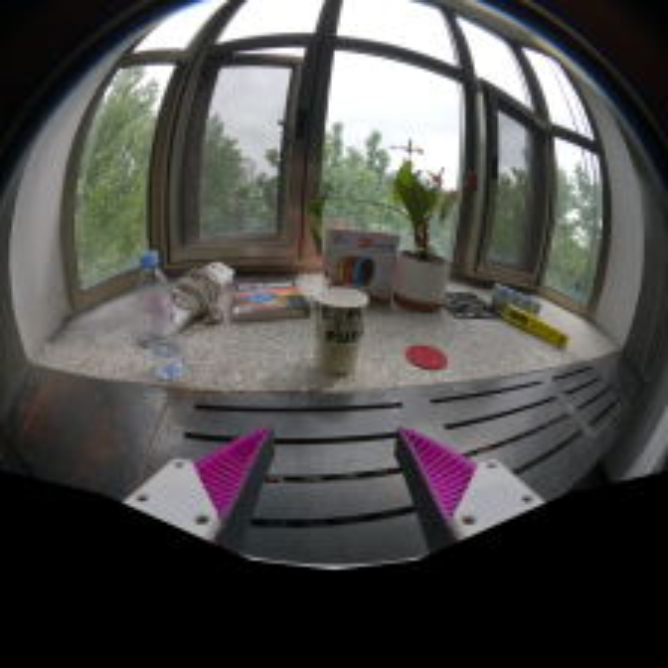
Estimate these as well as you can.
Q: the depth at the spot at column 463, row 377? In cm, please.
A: 45.9 centimetres.
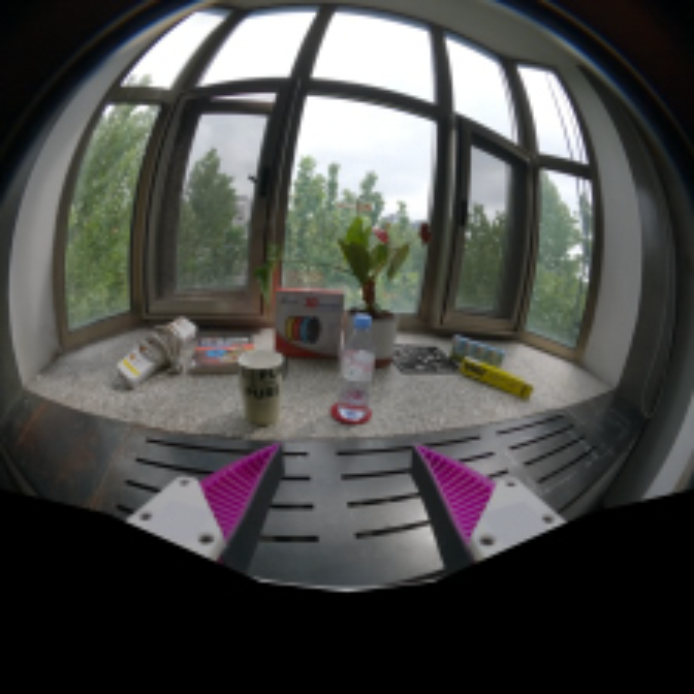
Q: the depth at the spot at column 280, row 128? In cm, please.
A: 77.2 centimetres.
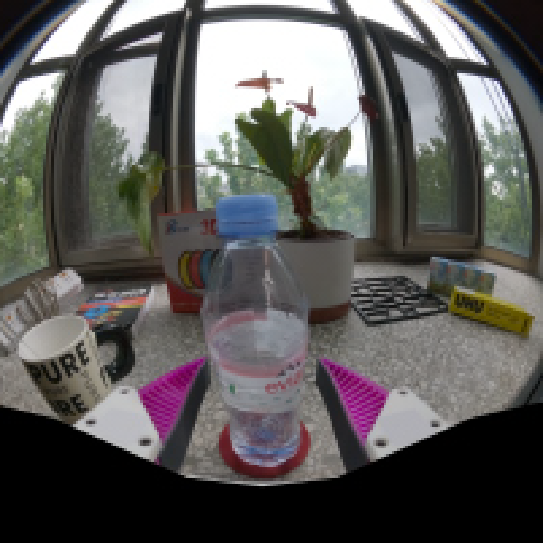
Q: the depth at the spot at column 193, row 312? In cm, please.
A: 47.3 centimetres.
